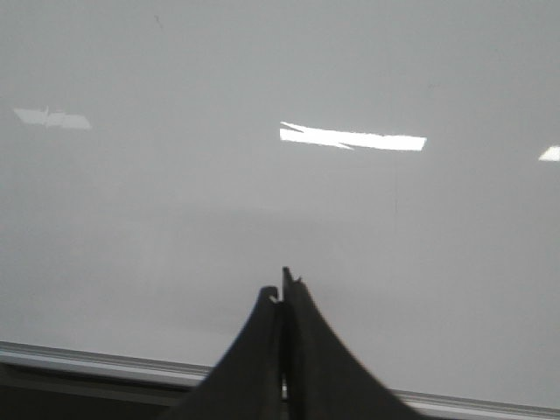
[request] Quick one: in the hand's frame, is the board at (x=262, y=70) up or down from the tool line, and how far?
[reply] 0.047 m up
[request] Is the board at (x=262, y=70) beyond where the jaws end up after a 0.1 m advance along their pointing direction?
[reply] yes
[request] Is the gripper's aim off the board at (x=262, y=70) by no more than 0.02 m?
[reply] no
